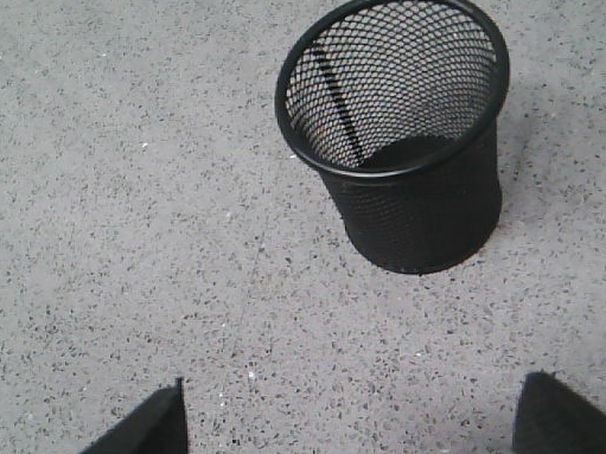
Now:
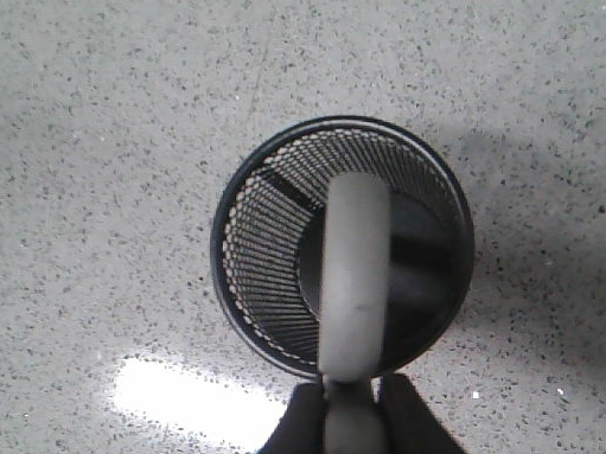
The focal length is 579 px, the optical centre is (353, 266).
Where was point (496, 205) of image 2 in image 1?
[523, 133]
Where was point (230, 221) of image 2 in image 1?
[291, 88]
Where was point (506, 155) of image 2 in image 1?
[526, 95]
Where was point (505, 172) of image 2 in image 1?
[527, 108]
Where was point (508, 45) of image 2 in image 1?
[510, 21]
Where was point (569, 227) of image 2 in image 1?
[595, 138]
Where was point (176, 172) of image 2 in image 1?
[231, 157]
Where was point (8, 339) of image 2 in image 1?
[71, 320]
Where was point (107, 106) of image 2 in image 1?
[171, 119]
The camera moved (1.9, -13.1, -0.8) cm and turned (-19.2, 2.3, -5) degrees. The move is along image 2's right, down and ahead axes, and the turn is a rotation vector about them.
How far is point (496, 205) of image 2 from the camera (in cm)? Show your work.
In image 1: (523, 133)
Lens distortion: small
Without the rotation = (523, 133) rotated by (19.2, -2.3, 5) degrees = (542, -76)
Disparity in y = -76 − 205 = -281 px
Pixels from centre = -76 − 266 = -342 px
Depth = (focal length × move down − pixels from centre × move ahead) / disparity = (579 × (-13.1) − (-342) × (-0.8)) / (-281) = (-7584.9 − 273.6) / (-281) = -7858.5 / (-281) = 28.0 cm
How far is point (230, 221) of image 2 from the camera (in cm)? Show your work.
In image 1: (291, 88)
Lens distortion: small
Without the rotation = (291, 88) rotated by (19.2, -2.3, 5) degrees = (282, -168)
Disparity in y = -168 − 221 = -389 px
Pixels from centre = -168 − 266 = -434 px
Depth = (focal length × move down − pixels from centre × move ahead) / disparity = (579 × (-13.1) − (-434) × (-0.8)) / (-389) = (-7584.9 − 347.2) / (-389) = -7932.1 / (-389) = 20.4 cm
